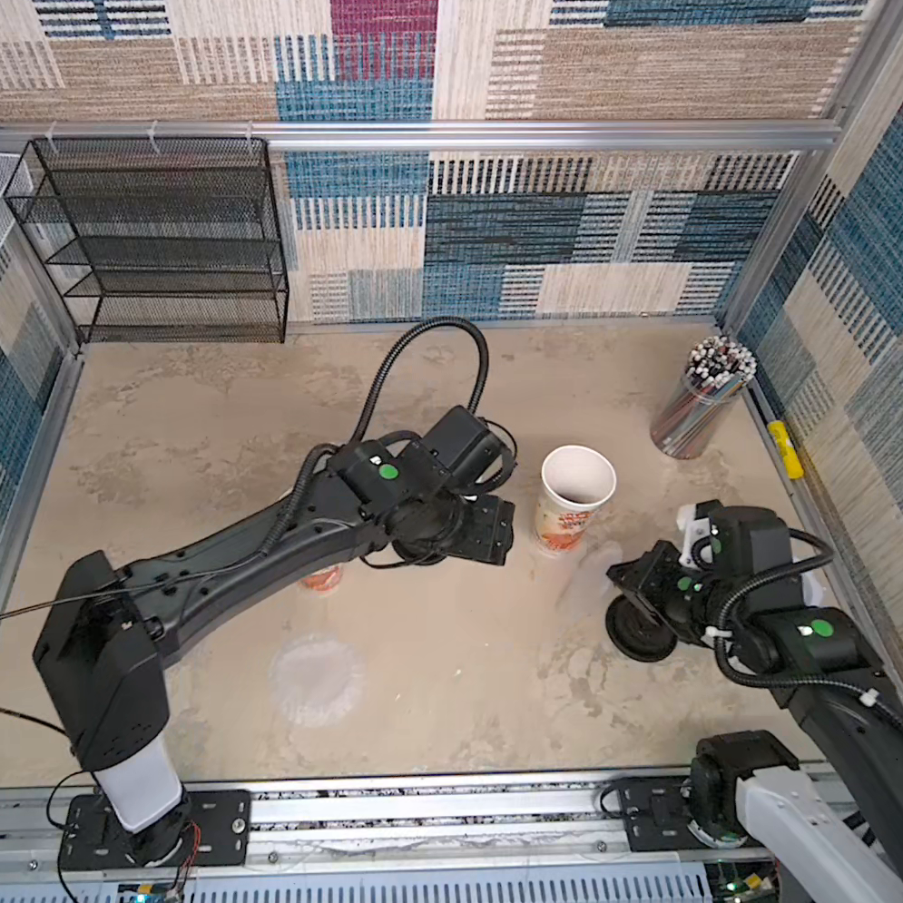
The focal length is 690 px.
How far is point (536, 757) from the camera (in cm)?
79.8
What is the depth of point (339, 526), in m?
0.517
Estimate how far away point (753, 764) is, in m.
0.652
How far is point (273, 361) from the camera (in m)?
1.187
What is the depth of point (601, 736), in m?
0.812
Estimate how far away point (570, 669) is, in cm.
85.9
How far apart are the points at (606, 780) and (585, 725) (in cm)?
6.0
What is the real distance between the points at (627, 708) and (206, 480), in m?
0.648
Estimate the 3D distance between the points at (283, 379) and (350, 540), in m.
0.679
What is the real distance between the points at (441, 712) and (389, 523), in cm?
40.0
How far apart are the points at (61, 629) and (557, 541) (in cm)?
63.5
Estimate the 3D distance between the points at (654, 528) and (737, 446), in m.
0.215
